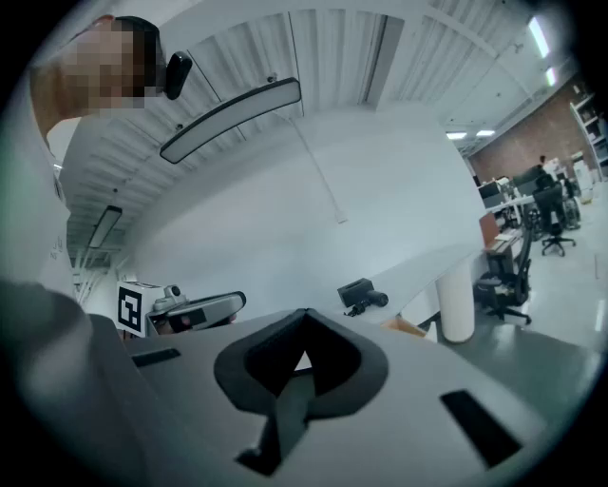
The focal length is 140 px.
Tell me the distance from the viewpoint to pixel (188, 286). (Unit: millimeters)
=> 1274 millimeters
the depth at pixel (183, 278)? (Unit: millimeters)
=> 1287 millimeters
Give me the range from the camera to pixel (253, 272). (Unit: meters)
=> 1.224 meters
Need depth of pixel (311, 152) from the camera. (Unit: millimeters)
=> 1267 millimeters
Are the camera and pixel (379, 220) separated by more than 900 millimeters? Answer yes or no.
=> Yes
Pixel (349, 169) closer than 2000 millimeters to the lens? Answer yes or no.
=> Yes
